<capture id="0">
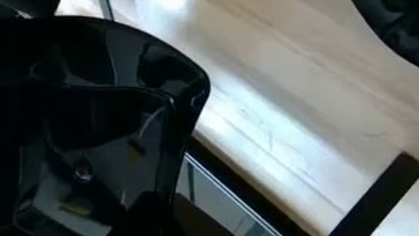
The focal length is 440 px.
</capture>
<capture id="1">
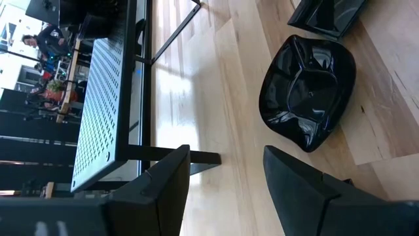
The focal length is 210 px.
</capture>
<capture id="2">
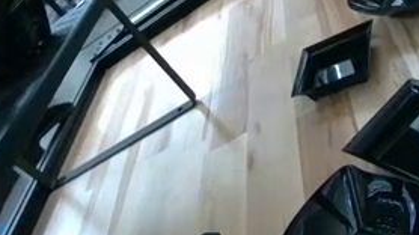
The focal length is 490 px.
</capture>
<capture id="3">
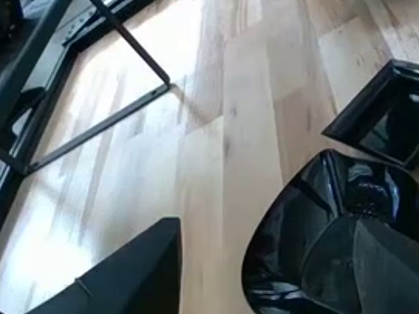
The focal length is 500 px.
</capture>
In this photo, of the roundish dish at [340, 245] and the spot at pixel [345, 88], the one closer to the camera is the roundish dish at [340, 245].
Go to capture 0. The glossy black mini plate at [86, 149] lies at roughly 12.1 cm from the camera.
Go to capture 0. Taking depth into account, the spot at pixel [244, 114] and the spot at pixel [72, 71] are 28.5 cm apart.
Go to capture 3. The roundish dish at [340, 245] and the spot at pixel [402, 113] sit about 8.9 cm from each other.
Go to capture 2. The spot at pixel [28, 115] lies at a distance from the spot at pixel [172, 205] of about 14.4 cm.
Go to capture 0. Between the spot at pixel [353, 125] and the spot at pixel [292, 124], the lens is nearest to the spot at pixel [353, 125].
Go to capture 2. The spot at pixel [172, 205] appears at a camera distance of 39.7 cm.
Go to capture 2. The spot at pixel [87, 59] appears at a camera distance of 89.6 cm.
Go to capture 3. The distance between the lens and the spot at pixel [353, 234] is 23.2 cm.
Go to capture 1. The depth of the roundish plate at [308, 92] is 18.4 cm.
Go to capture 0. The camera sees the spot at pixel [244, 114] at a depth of 39.2 cm.
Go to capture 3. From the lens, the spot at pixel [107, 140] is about 52.0 cm away.
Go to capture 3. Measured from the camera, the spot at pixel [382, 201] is 22.3 cm away.
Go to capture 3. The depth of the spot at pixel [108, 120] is 55.1 cm.
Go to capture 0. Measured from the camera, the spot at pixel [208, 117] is 45.2 cm away.
